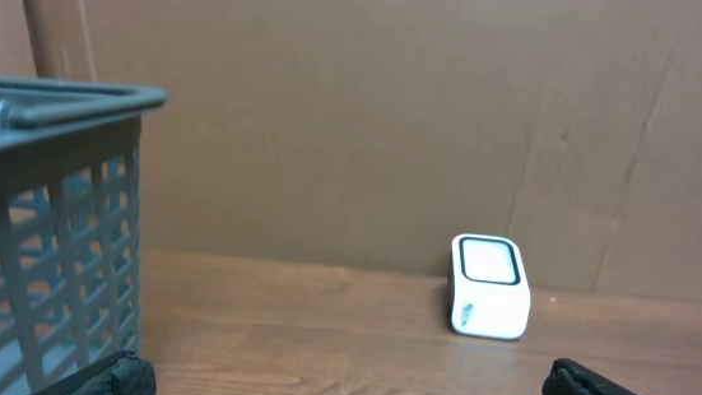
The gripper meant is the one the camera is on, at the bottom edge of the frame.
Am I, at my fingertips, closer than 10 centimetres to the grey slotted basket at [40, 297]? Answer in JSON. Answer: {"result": false}
